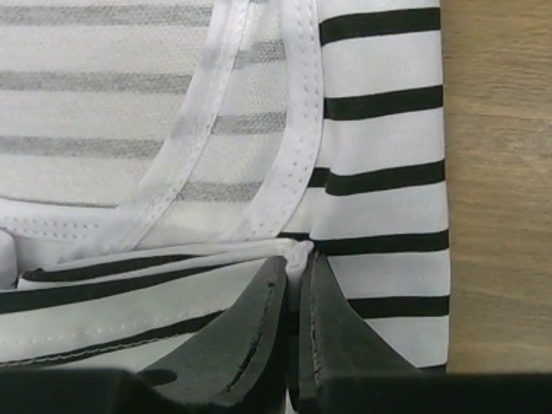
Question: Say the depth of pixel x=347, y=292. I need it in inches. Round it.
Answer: Somewhere near 6 in.

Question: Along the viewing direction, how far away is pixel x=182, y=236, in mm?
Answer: Maybe 162 mm.

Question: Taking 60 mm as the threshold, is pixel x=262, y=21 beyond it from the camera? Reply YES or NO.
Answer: YES

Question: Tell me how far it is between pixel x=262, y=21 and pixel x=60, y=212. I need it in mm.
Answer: Roughly 79 mm in a straight line.

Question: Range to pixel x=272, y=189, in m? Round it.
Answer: That's 0.15 m.

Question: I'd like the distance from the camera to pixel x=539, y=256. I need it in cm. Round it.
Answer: About 15 cm from the camera.

